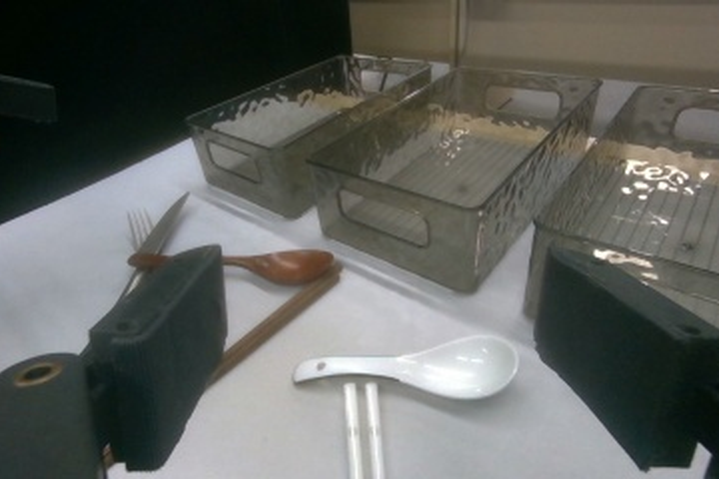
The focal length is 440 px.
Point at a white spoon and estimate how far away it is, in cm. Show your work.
Pixel: (464, 370)
Edges: (296, 367), (516, 367)
Size in the image = 516 - 296 = 220 px
Physical size ≈ 13.1 cm
Depth = focal length · physical size / size in the image = 440 · 13.1 / 220 = 26.2 cm
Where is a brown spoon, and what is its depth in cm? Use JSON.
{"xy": [296, 266], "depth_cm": 33.8}
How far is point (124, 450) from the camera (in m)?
0.066
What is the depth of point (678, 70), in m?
0.615
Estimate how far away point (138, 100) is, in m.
0.972
